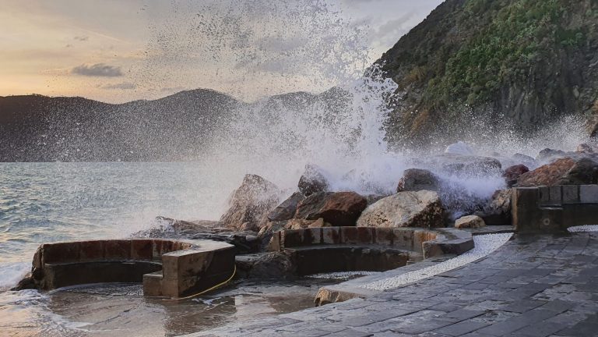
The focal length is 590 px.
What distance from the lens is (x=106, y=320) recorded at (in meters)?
6.95

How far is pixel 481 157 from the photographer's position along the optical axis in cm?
1479

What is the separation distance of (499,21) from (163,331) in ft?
174

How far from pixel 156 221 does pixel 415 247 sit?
7569 mm

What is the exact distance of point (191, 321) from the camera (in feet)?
21.7

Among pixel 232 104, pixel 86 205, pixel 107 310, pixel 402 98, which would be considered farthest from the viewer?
pixel 402 98

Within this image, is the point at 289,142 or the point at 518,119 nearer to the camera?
the point at 289,142

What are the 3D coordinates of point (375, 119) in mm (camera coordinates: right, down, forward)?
(2243, -1423, 17219)

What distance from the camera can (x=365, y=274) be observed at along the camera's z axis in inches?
370

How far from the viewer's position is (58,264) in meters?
9.19

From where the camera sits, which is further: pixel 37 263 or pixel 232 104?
pixel 232 104

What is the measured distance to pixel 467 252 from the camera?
7871 millimetres

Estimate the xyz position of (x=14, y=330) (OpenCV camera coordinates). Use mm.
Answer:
(-3242, 1841, 6707)

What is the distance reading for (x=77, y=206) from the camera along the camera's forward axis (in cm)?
4016

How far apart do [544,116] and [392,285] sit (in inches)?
1603

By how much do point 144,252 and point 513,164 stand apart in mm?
11700

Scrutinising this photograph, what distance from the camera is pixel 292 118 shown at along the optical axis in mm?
19641

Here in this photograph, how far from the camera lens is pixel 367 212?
1112 cm

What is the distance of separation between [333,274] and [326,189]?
4795 millimetres

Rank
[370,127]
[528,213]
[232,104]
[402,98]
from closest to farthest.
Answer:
[528,213] < [370,127] < [232,104] < [402,98]

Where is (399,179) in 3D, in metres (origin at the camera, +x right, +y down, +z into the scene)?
(2.33, 0.26, 13.73)

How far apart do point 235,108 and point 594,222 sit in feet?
52.9

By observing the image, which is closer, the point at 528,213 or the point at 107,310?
the point at 107,310
